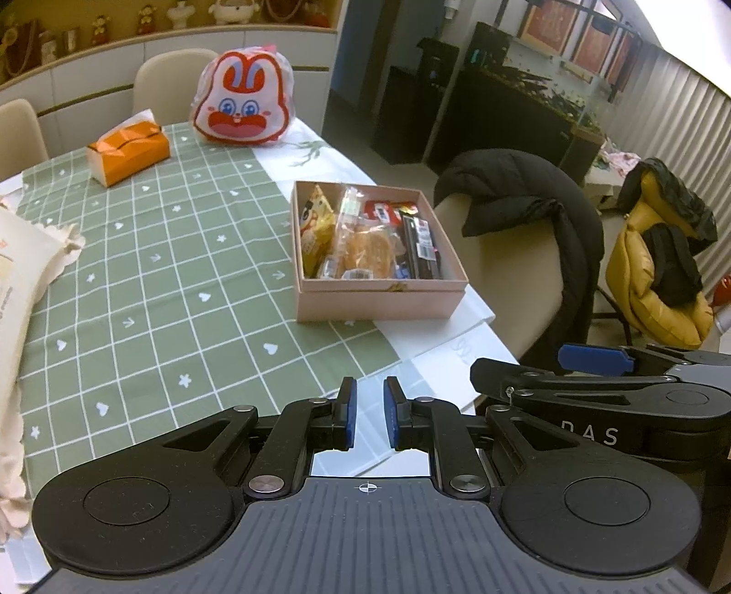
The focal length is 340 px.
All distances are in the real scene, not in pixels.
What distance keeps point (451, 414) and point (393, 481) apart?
38 mm

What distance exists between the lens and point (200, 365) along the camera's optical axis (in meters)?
0.324

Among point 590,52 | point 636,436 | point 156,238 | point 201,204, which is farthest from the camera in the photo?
point 590,52

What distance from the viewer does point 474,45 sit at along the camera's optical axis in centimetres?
174.9

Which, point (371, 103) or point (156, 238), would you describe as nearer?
point (156, 238)

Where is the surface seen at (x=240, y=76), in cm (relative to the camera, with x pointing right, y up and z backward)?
(-25.0, 44.0, -52.7)

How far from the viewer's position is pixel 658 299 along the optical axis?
4.174 feet

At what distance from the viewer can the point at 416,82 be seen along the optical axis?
6.505 ft

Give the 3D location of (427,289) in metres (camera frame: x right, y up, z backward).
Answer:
(0.069, 0.015, -0.395)

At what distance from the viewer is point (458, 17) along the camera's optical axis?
5.582ft

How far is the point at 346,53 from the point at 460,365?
3617 millimetres

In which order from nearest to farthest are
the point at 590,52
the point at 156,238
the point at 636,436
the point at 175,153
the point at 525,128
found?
the point at 636,436
the point at 156,238
the point at 175,153
the point at 525,128
the point at 590,52

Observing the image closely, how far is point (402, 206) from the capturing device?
0.524 metres

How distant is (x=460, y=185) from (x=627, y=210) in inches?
67.50

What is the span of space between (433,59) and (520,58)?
611 millimetres

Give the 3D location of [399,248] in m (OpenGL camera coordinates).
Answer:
(0.040, 0.071, -0.446)

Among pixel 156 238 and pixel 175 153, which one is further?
pixel 175 153

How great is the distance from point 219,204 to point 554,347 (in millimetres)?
716

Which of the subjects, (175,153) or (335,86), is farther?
(335,86)

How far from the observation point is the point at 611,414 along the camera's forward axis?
85 millimetres

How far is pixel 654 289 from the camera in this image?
4.366 feet

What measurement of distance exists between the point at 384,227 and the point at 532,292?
1.390ft

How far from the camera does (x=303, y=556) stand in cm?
4.2
